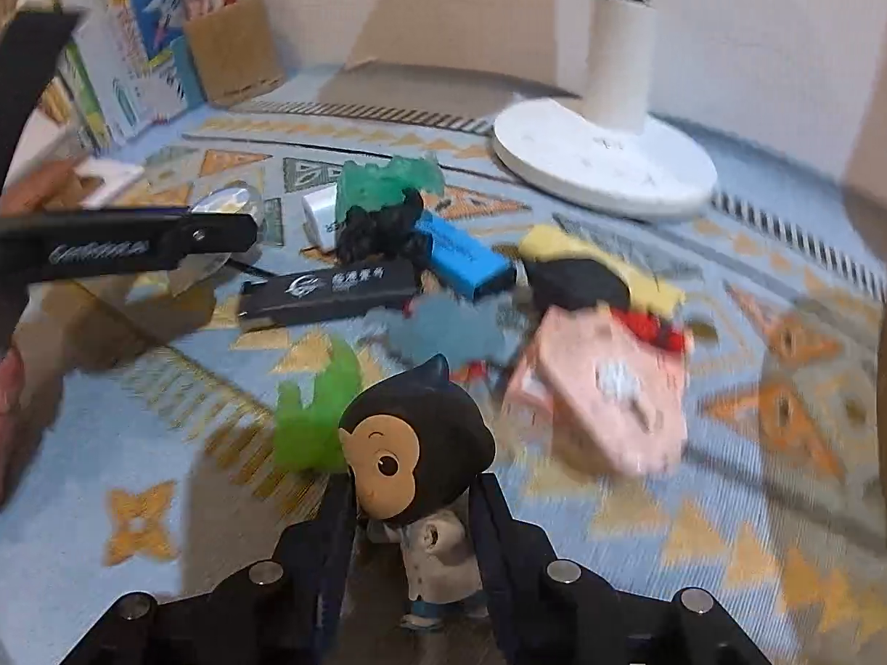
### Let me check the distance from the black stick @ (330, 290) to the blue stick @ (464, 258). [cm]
The distance separating the black stick @ (330, 290) and the blue stick @ (464, 258) is roughly 5.9 cm.

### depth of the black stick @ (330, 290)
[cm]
Relative to the camera, the black stick @ (330, 290) sits at a depth of 18.5 cm.

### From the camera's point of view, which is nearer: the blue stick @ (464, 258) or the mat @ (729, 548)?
Comparing how far the blue stick @ (464, 258) and the mat @ (729, 548) are from the camera, the nearer is the mat.

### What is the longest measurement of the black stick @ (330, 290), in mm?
Lengthwise, the black stick @ (330, 290) comes in at around 80 mm.

